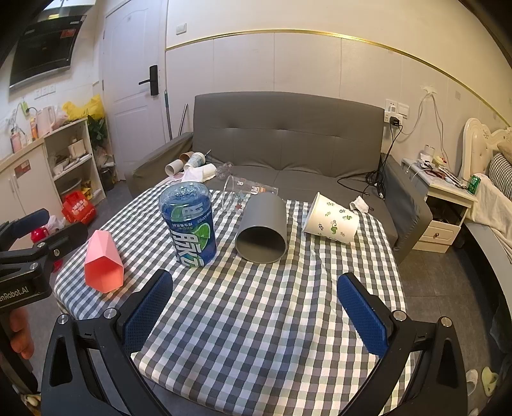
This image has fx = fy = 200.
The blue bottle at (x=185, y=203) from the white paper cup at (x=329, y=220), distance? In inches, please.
The distance is about 8.2 inches.
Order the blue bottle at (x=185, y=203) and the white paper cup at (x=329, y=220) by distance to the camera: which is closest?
The blue bottle is the nearer one.
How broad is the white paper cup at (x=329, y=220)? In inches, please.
About 2.2 inches across.
